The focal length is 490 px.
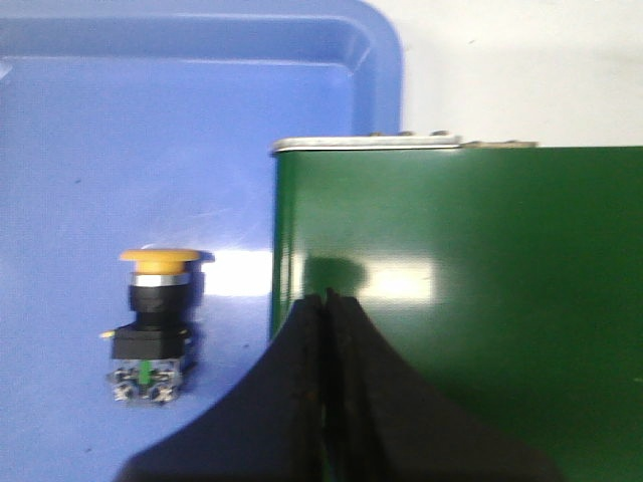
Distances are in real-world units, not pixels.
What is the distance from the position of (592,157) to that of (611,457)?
4.71 inches

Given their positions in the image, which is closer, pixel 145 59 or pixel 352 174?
pixel 352 174

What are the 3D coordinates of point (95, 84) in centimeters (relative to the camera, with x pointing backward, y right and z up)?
(-28.0, -12.8, 7.6)

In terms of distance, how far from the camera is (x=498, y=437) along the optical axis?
6.1 centimetres

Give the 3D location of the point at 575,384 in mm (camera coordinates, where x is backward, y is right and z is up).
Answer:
(-197, 100, -66)

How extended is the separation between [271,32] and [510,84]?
134 millimetres

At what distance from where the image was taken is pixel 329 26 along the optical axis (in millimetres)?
254

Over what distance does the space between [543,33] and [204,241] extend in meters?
0.221

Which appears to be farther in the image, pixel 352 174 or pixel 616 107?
pixel 616 107

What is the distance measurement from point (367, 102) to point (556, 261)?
11.7cm

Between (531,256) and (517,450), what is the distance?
15.9cm

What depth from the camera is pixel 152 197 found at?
27.5cm

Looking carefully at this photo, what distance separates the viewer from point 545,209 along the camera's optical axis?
0.205m

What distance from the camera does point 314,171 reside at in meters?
0.207

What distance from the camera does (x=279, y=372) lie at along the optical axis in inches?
3.14

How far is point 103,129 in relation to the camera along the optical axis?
0.915ft

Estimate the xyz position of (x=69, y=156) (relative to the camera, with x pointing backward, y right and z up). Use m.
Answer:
(-0.278, -0.141, 0.035)

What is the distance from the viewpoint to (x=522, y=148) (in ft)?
0.680

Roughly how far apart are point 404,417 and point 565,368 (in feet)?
0.530

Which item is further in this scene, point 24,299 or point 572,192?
point 24,299

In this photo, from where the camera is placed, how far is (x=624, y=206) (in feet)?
0.669
